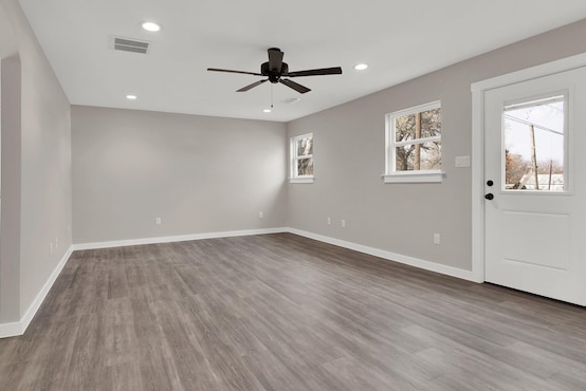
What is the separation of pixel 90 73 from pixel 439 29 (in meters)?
3.99

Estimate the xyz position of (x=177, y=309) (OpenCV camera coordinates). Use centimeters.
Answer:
(-104, 102, 292)

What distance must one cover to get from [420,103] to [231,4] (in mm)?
2807

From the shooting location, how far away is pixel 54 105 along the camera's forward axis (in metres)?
3.91

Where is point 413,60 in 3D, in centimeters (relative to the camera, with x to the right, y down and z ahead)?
(137, -154, 384)

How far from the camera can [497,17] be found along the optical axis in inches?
113

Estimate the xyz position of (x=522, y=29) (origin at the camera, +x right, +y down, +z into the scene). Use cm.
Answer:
(209, -152, 310)

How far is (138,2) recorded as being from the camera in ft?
8.39

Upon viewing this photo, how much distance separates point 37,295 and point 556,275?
15.7ft

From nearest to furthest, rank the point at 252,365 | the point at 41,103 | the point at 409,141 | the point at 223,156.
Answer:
the point at 252,365 < the point at 41,103 < the point at 409,141 < the point at 223,156

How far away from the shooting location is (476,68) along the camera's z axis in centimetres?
375

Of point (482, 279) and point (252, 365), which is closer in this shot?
point (252, 365)

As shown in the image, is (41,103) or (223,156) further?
(223,156)

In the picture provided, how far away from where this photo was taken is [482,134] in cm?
370

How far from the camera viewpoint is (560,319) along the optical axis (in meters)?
2.72

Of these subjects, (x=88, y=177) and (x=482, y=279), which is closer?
(x=482, y=279)

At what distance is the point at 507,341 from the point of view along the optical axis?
2332mm

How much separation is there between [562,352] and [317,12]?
119 inches

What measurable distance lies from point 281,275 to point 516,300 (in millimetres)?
2412

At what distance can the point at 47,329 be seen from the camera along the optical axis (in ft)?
8.14

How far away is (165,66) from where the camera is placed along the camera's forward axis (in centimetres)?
387

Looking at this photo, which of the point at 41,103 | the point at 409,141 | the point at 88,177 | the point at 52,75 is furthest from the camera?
the point at 88,177

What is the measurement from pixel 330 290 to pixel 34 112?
3221 mm
